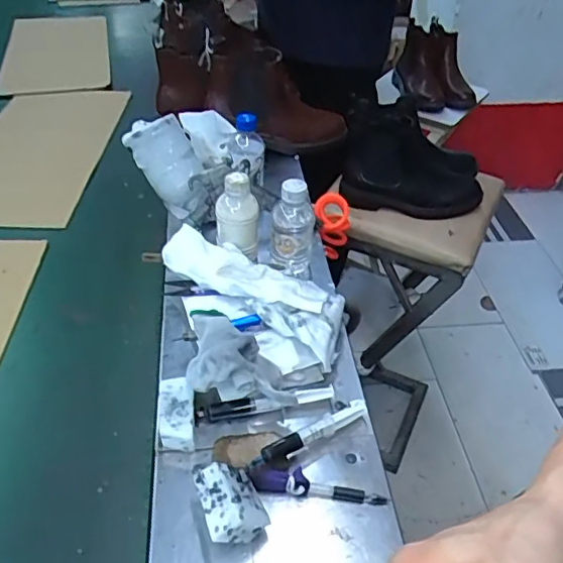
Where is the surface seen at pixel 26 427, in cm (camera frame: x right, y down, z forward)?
(-28.0, 16.1, 61.9)

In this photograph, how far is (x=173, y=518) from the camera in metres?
0.527

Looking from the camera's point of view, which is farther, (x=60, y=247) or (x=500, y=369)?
(x=500, y=369)

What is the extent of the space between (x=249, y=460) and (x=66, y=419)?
229mm

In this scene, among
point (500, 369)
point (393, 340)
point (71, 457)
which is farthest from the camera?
point (500, 369)

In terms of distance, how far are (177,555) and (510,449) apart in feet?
4.134

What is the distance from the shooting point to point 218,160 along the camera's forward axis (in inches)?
39.91

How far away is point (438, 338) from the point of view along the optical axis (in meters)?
1.813

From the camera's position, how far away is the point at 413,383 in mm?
1651

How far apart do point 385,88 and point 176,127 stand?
3.755 feet

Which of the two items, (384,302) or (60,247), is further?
(384,302)

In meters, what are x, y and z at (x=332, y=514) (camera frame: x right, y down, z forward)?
(0.049, 0.222, 0.535)

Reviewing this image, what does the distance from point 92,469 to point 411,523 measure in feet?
3.233

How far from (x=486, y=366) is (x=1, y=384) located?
4.845 feet

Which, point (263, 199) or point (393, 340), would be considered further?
point (393, 340)

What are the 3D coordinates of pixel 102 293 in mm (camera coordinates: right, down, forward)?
(-265, 17, 832)

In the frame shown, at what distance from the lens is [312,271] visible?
813 mm

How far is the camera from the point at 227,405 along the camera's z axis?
24.03 inches

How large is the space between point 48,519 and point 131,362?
21.2 cm

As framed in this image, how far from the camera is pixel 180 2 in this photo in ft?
3.995

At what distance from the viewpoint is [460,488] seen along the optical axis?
1.429m

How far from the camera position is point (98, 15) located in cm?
187.1

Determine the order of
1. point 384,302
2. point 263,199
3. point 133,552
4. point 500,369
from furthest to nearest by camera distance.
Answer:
point 500,369 > point 384,302 > point 263,199 > point 133,552
